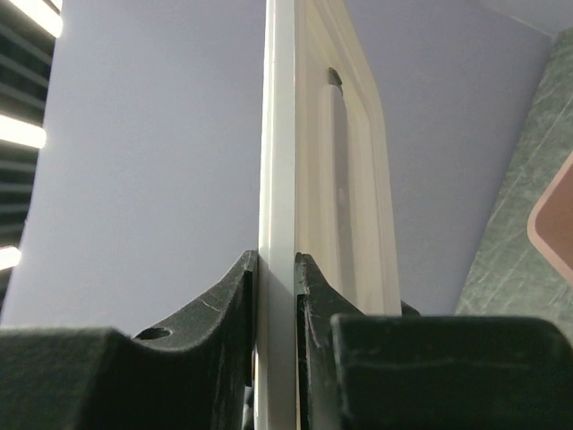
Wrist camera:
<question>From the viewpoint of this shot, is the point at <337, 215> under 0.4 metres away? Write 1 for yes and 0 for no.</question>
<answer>1</answer>
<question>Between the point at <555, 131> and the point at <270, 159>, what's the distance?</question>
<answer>Straight line: 673 millimetres.</answer>
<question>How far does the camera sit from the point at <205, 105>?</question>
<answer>The camera is 722 millimetres from the point at <205, 105>.</answer>
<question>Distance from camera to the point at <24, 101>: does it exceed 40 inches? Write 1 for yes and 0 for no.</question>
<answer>1</answer>
